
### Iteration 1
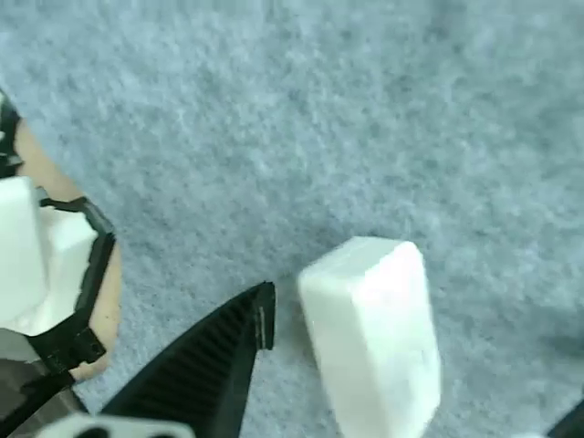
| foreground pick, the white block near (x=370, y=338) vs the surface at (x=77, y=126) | the white block near (x=370, y=338) |

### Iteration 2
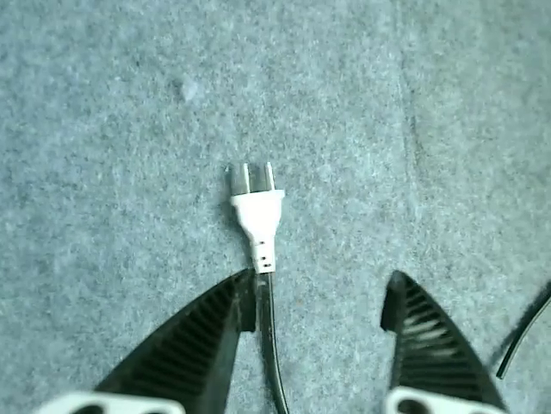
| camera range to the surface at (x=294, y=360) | 191 millimeters |
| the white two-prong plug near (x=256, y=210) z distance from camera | 179 millimeters |
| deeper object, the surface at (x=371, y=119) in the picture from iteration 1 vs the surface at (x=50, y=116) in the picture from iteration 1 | the surface at (x=50, y=116) in the picture from iteration 1 |
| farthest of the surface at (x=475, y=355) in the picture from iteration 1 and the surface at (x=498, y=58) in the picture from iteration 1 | the surface at (x=475, y=355) in the picture from iteration 1 |
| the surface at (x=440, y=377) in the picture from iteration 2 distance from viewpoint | 82 millimeters |
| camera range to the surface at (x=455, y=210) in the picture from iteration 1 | 109 millimeters |
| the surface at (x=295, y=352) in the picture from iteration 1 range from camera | 141 millimeters |
